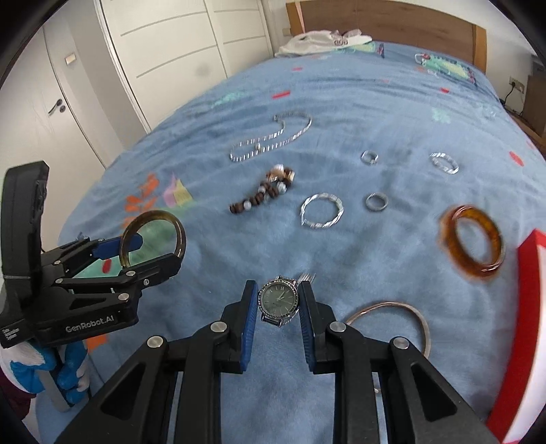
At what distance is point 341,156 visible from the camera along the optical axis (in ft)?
0.766

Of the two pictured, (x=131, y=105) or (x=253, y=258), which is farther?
(x=131, y=105)

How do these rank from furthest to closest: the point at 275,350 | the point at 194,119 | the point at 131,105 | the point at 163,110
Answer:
the point at 163,110
the point at 131,105
the point at 194,119
the point at 275,350

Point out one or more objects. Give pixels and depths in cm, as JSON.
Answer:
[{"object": "grey-green round dial", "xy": [279, 301], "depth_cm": 11.3}]

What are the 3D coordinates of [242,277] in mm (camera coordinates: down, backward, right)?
(38, -175, -30)

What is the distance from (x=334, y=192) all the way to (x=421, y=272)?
114 mm

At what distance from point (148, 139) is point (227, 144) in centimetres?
40.4

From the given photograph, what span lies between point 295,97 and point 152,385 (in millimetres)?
475

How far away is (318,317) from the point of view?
8.4 centimetres

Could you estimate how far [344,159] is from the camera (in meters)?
0.229

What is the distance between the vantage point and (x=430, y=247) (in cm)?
14.6

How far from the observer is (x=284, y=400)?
110mm

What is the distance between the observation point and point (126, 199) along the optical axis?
299 millimetres

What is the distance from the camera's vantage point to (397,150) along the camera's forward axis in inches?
8.81

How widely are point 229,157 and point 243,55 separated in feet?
5.182

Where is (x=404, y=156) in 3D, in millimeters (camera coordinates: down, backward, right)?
(-95, -216, 157)

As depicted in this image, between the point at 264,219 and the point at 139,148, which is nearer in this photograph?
the point at 264,219

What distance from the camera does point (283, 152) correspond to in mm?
259
